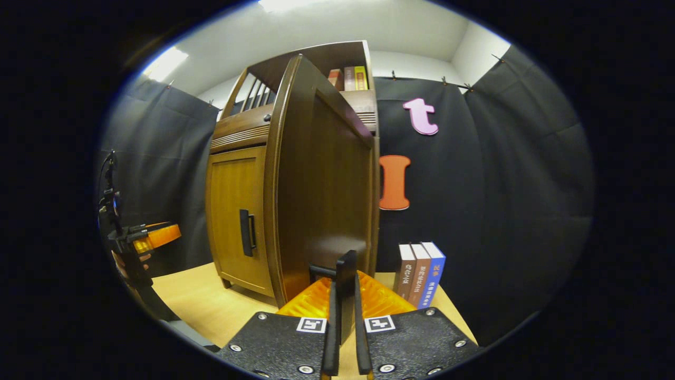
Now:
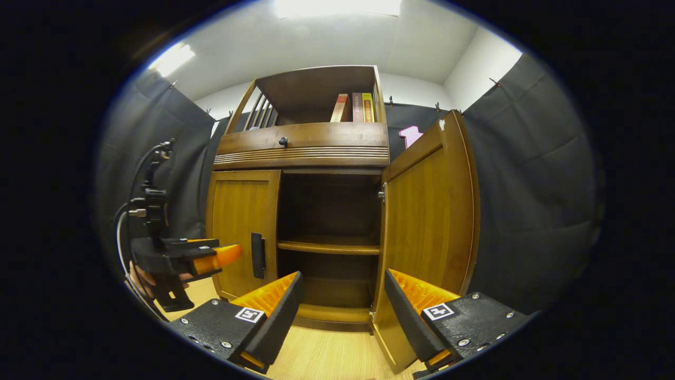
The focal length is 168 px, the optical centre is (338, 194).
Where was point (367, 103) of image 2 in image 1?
[360, 75]
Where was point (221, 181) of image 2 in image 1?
[216, 163]
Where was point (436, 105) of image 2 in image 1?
[443, 79]
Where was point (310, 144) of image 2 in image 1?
hidden
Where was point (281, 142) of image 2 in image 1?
[266, 119]
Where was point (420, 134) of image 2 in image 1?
[426, 106]
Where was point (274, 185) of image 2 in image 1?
[260, 161]
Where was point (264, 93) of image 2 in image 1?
[259, 78]
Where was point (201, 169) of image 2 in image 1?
[208, 157]
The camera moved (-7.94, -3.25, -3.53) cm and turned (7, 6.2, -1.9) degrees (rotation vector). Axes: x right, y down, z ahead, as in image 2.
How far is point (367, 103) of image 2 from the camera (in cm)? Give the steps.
In image 1: (360, 75)
Lens distortion: too large to triangulate
Depth ≈ 61.8 cm
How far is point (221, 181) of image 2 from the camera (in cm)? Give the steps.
In image 1: (216, 163)
Lens distortion: too large to triangulate
Depth ≈ 46.8 cm
